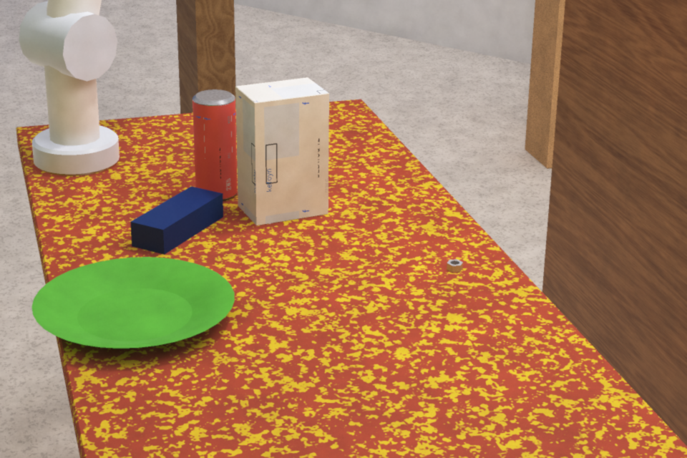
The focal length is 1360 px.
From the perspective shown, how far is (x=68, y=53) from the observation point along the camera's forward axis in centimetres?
171.9

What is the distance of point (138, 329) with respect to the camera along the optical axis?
1.396 meters

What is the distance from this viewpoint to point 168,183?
1.772 meters

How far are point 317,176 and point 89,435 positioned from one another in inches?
21.29

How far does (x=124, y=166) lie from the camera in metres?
1.826

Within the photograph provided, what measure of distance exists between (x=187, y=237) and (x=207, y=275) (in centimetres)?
13.8

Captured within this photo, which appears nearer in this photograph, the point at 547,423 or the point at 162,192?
the point at 547,423

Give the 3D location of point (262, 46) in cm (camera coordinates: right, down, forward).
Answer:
(-27.7, -62.2, 463.5)

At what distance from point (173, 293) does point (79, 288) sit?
101mm

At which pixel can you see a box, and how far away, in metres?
(283, 150), 1.625 metres

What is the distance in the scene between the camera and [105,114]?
156.50 inches

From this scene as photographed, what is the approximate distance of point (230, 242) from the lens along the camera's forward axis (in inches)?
63.14

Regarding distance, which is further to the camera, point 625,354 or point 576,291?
point 576,291

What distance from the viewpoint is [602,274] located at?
2.115 meters

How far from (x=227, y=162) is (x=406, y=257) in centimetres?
27.7

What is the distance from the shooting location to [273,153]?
162.1 cm

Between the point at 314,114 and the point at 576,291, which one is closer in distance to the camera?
the point at 314,114

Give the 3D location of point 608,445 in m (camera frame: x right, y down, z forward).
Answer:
(0.237, 0.194, 1.215)

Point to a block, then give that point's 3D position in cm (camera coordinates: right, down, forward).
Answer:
(177, 220), at (-19.4, -1.0, 158.5)
